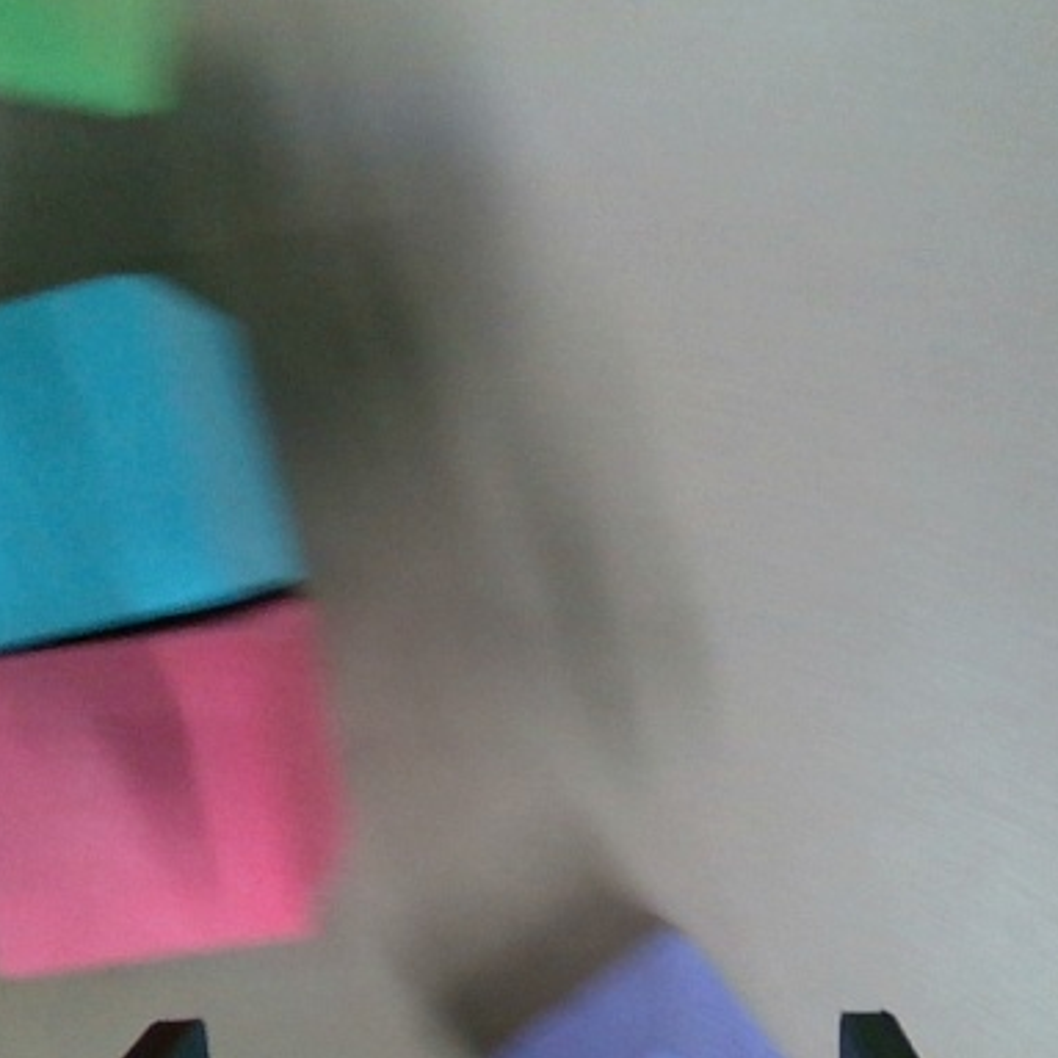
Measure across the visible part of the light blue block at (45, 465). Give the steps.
Real size ≈ 5.8 cm
Endpoints: (9, 305), (83, 631)
Size in the image = √((83 − 9)² + (631 − 305)²) = 334 px
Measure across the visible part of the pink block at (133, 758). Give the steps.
Real size ≈ 6.0 cm
Endpoints: (110, 639), (172, 953)
Size in the image = √((172 − 110)² + (953 − 639)²) = 320 px
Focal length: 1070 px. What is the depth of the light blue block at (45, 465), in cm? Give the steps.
Distance from the camera = focal length × real size / size in the image = 1070 × 5.8 / 334 = 18.6 cm
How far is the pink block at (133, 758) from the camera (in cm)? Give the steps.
Distance from the camera = focal length × real size / size in the image = 1070 × 6.0 / 320 = 20.1 cm
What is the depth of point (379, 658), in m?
0.253
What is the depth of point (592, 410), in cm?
24.1
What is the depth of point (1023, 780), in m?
0.248
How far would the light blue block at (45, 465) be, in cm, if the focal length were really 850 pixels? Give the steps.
Distance from the camera = focal length × real size / size in the image = 850 × 5.8 / 334 = 14.8 cm
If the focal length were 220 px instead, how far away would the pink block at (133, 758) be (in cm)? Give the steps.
Distance from the camera = focal length × real size / size in the image = 220 × 6.0 / 320 = 4.1 cm
